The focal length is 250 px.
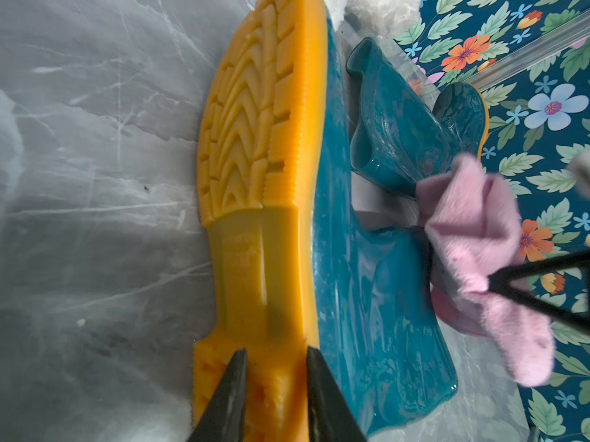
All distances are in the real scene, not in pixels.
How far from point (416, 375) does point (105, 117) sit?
0.247 meters

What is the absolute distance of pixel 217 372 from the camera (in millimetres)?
95

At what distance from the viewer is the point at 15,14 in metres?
0.094

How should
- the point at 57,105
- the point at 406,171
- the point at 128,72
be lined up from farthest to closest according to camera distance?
the point at 406,171
the point at 128,72
the point at 57,105

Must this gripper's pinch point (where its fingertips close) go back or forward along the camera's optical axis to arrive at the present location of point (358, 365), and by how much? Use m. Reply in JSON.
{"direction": "forward", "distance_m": 0.033}

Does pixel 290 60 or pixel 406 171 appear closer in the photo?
pixel 290 60

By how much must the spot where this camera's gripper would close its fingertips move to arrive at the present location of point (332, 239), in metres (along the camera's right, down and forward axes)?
(0.021, -0.043, 0.016)

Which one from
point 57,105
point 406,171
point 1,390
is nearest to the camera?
point 1,390

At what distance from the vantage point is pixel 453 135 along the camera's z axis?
335 mm

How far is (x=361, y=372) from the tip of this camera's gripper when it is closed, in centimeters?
6.1

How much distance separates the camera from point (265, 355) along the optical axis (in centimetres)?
8.5

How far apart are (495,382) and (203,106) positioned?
49.9 centimetres

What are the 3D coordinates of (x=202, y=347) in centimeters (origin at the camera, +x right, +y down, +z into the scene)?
(-3.9, 5.0, 10.2)

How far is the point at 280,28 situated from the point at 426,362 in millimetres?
234

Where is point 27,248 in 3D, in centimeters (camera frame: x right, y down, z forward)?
(-9.7, 0.9, 8.4)

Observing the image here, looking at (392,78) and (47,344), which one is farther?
(392,78)

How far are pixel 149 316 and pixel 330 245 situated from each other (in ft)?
0.277

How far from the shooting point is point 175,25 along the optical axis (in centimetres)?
14.0

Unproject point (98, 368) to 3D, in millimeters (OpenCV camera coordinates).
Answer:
(-75, 53, 91)

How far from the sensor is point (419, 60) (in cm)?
55.0

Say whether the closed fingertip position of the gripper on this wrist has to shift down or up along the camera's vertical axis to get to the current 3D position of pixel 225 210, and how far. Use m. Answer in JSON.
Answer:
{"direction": "up", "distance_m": 0.054}

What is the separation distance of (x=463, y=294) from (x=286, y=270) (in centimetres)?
18.0

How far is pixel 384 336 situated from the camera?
0.169m

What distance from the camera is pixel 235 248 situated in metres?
0.098

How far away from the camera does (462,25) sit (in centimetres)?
49.7

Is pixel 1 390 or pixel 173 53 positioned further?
pixel 173 53

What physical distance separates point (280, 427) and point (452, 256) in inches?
7.16
